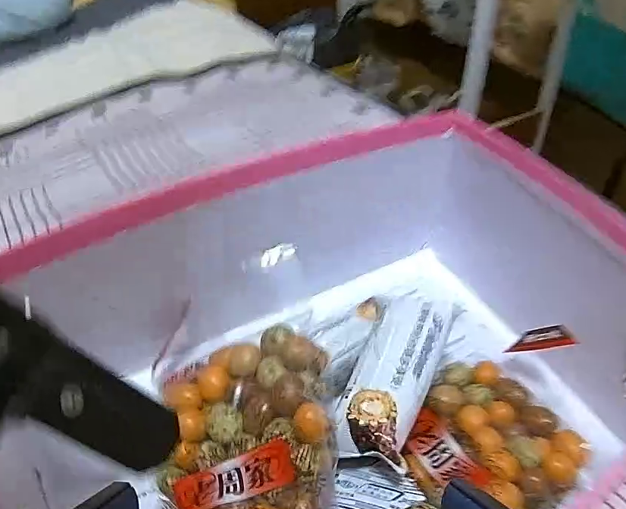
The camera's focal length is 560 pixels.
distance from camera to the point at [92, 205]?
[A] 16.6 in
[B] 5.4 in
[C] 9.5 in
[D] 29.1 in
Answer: [A]
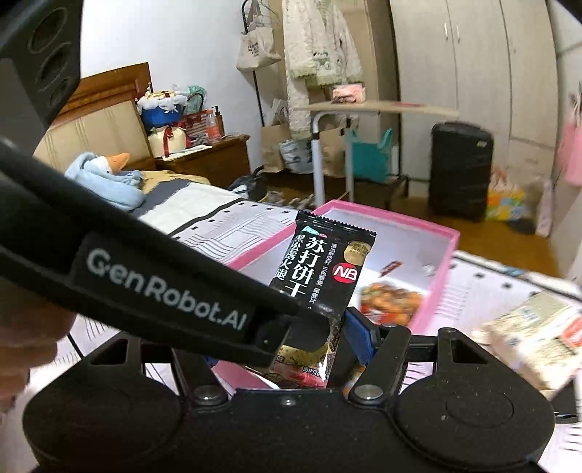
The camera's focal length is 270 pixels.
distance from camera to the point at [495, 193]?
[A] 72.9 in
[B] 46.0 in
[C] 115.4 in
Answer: [B]
